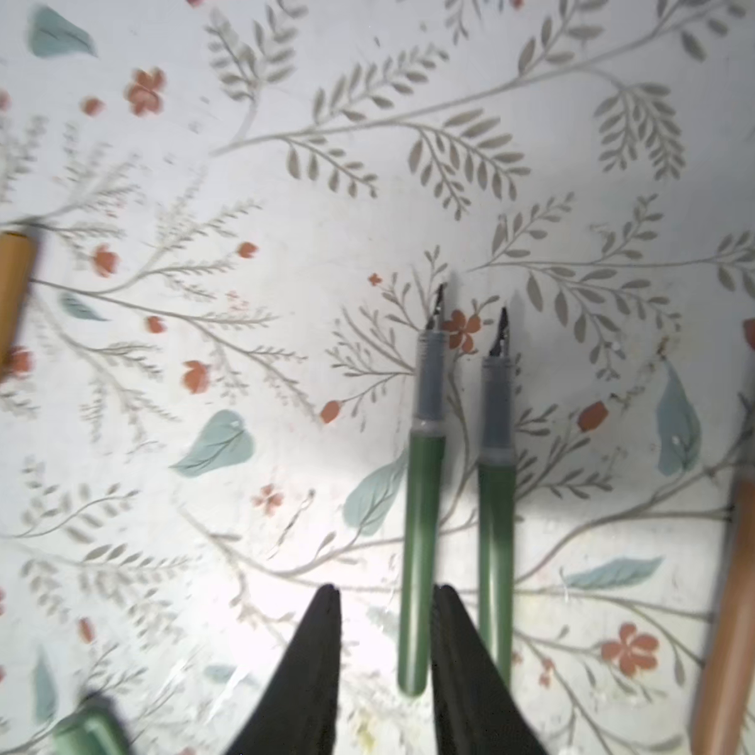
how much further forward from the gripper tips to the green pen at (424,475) about 4.3 cm
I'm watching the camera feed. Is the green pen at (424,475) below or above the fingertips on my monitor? above
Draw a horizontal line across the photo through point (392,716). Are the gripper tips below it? no
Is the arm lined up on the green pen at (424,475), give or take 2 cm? yes
